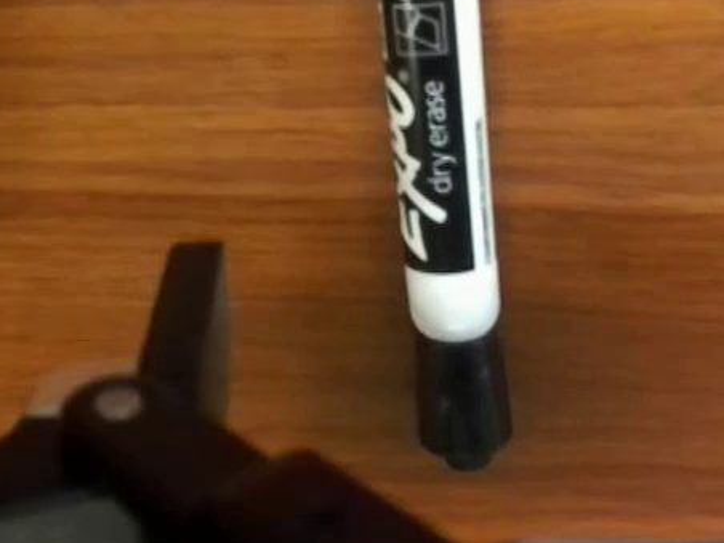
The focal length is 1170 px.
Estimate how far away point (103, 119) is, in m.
0.240
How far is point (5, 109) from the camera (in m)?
0.241
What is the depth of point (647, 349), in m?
0.245
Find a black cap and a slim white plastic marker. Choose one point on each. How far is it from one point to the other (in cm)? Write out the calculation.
Black cap: at (463, 398), depth ≈ 24.0 cm
Slim white plastic marker: at (441, 117), depth ≈ 21.9 cm
Gap in the image plane ≈ 5.7 cm
Depth gap = 24.0 − 21.9 = 2.1 cm
Total distance = √(gap in the image plane² + depth gap²) = √(5.7² + 2.1²) = 6.1 cm
